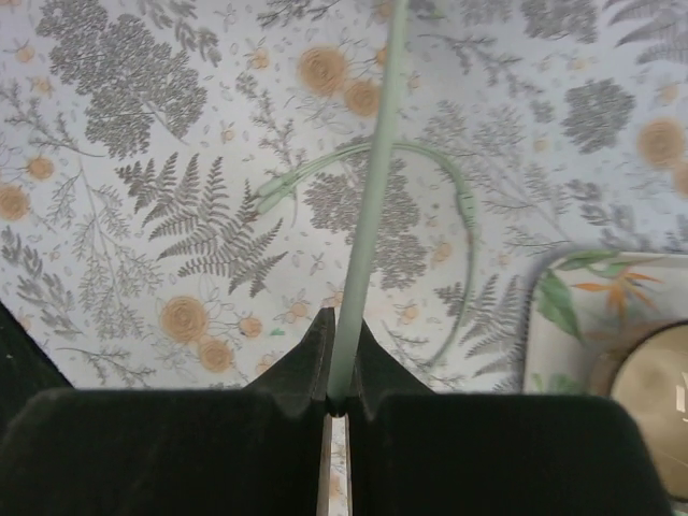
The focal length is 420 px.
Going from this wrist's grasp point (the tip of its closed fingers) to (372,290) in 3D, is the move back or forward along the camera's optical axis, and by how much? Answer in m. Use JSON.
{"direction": "forward", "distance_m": 0.207}

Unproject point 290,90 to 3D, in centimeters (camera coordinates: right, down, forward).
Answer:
(-4.4, -14.2, 34.7)

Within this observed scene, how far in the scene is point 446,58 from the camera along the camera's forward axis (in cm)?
34.5

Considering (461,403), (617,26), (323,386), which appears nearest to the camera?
(461,403)

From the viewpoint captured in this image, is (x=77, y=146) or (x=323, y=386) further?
(x=77, y=146)

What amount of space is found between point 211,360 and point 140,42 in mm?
271

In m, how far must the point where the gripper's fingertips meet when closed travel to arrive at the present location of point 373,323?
0.214

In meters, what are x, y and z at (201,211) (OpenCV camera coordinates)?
(-0.120, -0.043, 0.353)

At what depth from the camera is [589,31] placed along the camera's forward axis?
0.344 m

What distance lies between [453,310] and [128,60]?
34.1 cm

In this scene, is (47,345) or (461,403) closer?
(461,403)

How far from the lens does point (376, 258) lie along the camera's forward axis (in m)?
0.356

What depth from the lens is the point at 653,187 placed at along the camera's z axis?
0.352 metres

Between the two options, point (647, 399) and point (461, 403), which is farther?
point (647, 399)

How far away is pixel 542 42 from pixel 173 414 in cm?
40.7

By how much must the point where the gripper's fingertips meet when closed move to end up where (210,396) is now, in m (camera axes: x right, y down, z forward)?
(-0.009, -0.008, -0.116)

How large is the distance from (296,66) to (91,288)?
0.254 m

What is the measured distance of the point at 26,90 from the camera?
0.347 m

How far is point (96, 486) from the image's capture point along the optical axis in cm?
2.9

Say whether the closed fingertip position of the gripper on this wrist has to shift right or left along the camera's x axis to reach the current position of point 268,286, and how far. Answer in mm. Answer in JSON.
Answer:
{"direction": "left", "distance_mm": 63}

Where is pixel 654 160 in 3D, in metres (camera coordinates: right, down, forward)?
(0.260, -0.086, 0.350)

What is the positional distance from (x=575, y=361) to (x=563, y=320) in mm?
37

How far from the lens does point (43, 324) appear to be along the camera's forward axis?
0.359 m

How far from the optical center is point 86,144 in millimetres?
349

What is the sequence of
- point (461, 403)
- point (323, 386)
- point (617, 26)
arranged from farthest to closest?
1. point (617, 26)
2. point (323, 386)
3. point (461, 403)

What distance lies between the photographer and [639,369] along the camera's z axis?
34.4cm

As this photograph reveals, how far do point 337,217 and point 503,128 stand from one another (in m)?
0.157
